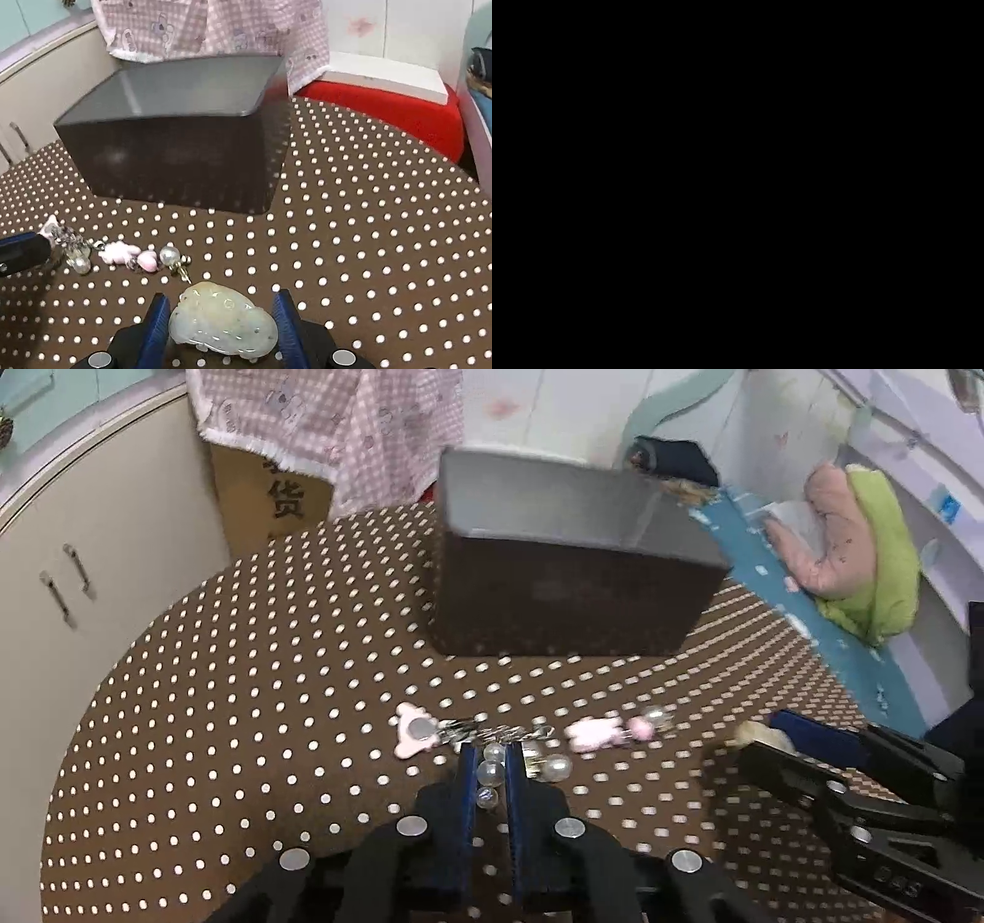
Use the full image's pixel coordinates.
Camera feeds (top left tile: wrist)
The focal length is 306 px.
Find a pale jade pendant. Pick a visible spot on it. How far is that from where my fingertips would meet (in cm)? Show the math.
Where the fingertips would meet: pixel (220, 313), depth: about 12.9 cm
Pale jade pendant: pixel (221, 323), depth: about 11.2 cm
Ahead = object depth - fingertip depth = 11.2 - 12.9 = -1.7 cm
Right of the fingertips: about 0.0 cm
Down from the fingertips: about -0.1 cm
Total distance = sqrt(ahead^2 + right^2 + down^2) = sqrt((-1.7)^2 + 0.0^2 + (-0.1)^2) = 1.7 cm
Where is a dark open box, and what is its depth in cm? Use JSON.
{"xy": [174, 143], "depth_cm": 15.9}
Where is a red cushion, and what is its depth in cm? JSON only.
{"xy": [387, 108], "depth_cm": 97.2}
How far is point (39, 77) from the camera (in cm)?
70.5
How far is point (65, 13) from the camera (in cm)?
76.1
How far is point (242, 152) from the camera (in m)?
0.150
